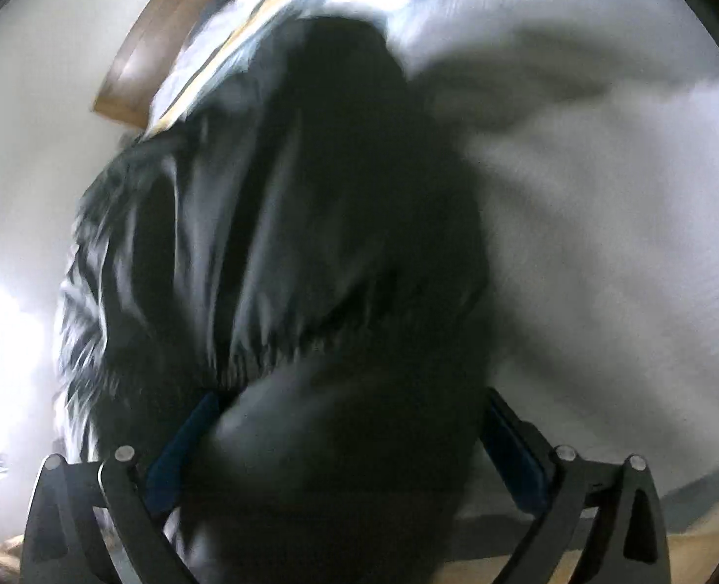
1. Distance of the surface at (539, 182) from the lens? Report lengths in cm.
About 11.1 cm.
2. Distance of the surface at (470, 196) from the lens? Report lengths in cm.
About 13.0 cm.
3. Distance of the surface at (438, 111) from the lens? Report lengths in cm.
About 15.4 cm.
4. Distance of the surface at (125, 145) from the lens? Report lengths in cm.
About 136.7 cm.
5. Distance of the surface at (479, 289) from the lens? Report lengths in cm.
About 12.0 cm.
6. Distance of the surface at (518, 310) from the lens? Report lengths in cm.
About 11.0 cm.
